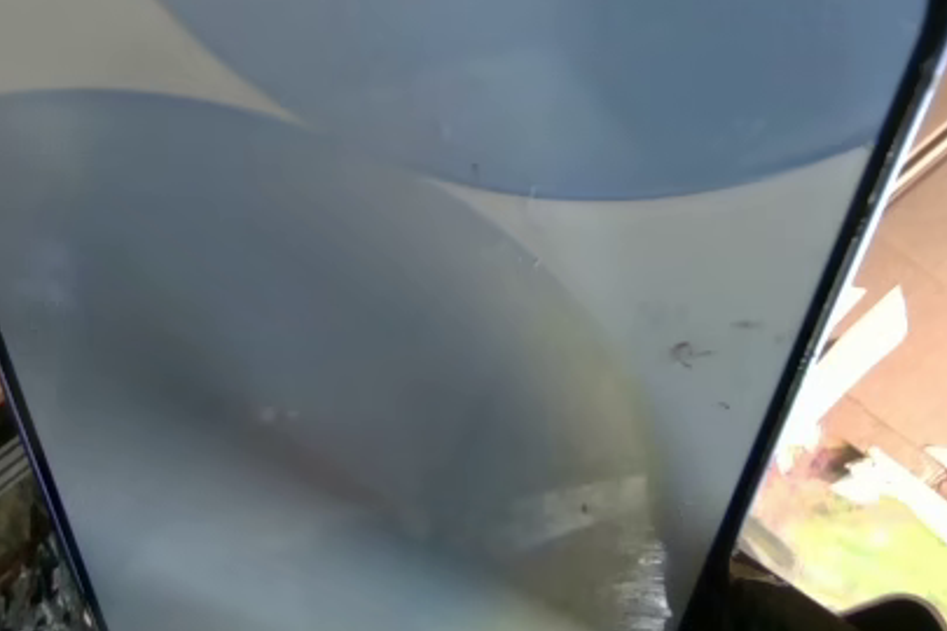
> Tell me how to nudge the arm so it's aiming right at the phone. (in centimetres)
0.2cm right and 5.6cm up
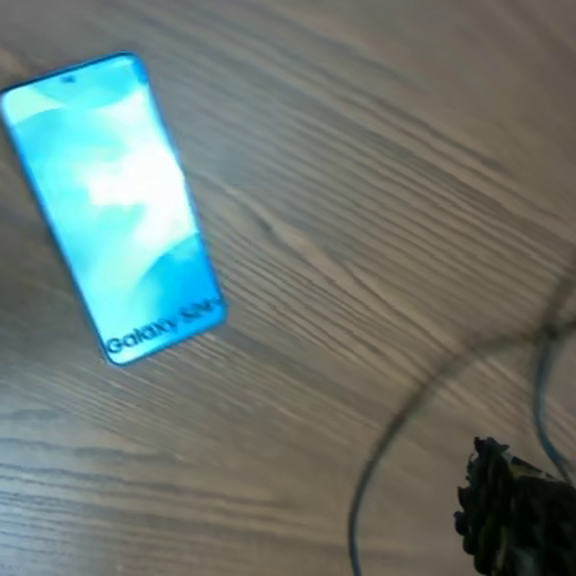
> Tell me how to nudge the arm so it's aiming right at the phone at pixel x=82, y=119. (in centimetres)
7.4cm left and 3.3cm up
